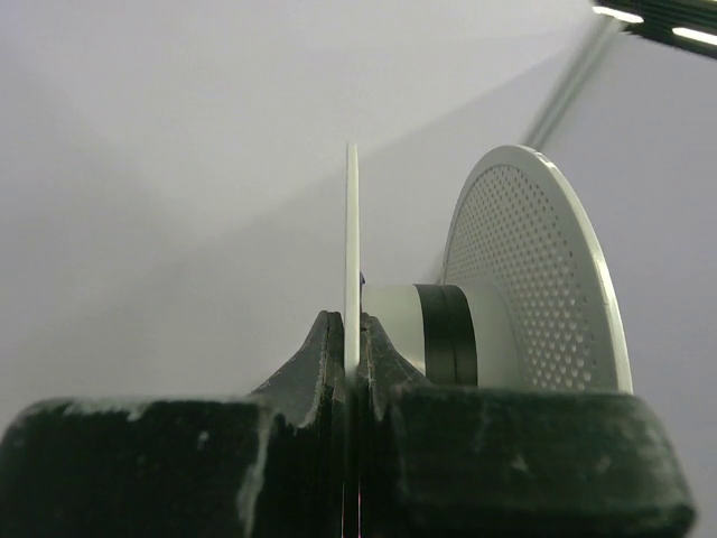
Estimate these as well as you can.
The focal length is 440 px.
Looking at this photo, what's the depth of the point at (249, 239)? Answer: Approximately 65.4 centimetres.
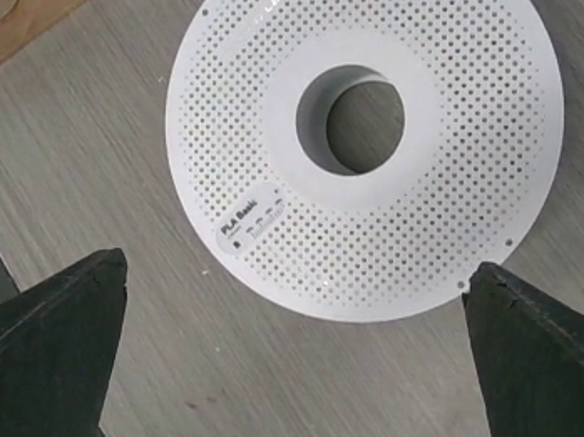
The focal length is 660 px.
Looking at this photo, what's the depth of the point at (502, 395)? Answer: Approximately 12.3 centimetres.
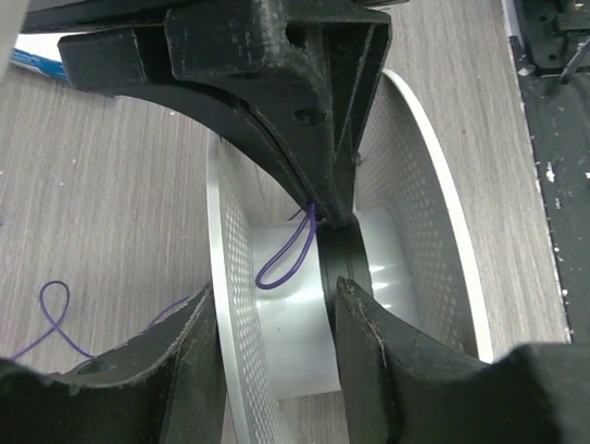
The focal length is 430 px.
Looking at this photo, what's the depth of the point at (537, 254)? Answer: Approximately 30.3 centimetres.
